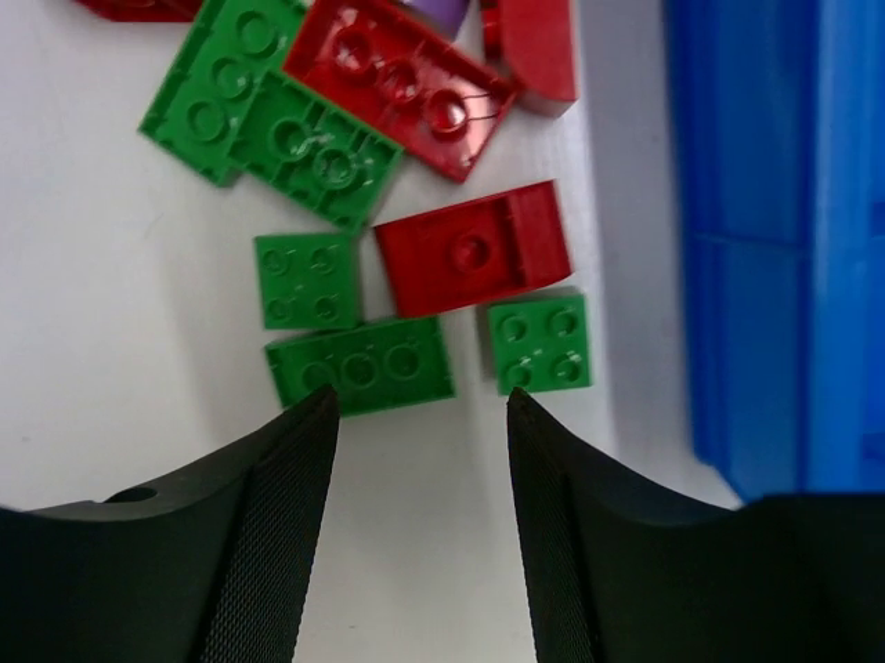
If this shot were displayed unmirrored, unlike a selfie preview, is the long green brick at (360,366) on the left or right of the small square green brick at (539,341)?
left
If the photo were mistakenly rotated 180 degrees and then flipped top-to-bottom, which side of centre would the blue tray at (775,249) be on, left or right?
left
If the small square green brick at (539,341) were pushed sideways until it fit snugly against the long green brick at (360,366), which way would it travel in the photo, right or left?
left
